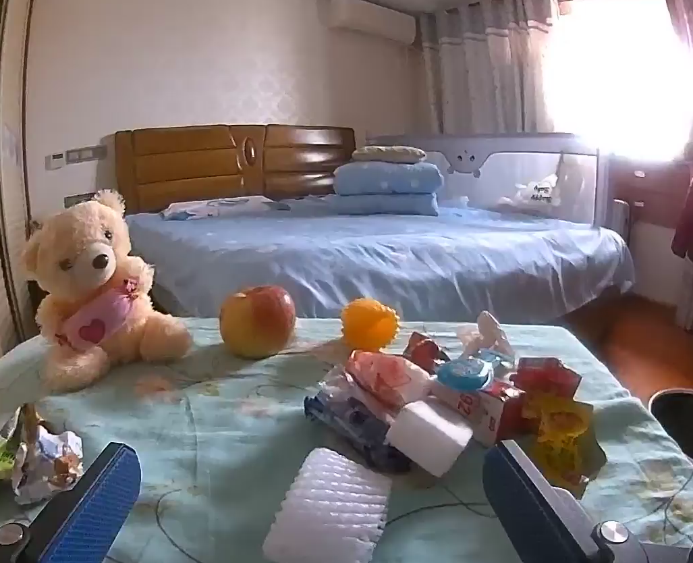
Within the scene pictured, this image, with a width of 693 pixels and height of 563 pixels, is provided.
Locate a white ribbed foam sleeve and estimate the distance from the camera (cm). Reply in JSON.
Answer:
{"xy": [330, 516], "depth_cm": 18.5}

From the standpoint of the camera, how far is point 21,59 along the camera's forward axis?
4.925 ft

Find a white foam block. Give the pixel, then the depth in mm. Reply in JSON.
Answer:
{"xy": [431, 435], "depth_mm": 241}

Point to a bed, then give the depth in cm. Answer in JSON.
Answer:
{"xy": [374, 256], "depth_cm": 77.3}

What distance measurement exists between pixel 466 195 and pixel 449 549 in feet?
7.699

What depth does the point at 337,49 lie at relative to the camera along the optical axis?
9.331 feet

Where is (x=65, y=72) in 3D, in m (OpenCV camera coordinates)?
(-1.556, -1.263, 1.769)

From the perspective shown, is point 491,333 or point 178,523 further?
point 491,333

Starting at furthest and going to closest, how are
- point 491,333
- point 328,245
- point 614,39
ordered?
point 614,39 → point 328,245 → point 491,333

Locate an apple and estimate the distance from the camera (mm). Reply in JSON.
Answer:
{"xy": [257, 321], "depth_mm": 444}

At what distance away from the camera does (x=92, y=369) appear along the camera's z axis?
38.5cm

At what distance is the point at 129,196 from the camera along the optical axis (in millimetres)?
2091

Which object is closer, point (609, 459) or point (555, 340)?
point (609, 459)

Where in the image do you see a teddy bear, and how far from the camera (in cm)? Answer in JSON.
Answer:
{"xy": [97, 289], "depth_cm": 38.4}

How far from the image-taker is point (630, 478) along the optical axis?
0.238 meters

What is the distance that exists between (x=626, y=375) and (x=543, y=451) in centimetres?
147.6

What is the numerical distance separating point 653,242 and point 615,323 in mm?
868

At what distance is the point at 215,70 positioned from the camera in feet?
7.686

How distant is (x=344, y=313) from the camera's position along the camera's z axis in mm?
482

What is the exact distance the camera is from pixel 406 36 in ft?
9.867

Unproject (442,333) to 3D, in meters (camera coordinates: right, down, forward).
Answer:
(0.124, 0.065, 0.522)

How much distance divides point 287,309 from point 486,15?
3.077 meters
